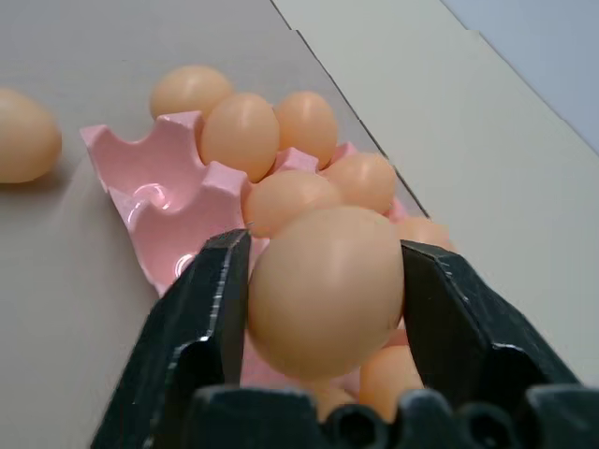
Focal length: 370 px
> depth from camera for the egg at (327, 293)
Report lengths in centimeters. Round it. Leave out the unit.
8
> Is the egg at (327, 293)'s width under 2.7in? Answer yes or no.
yes
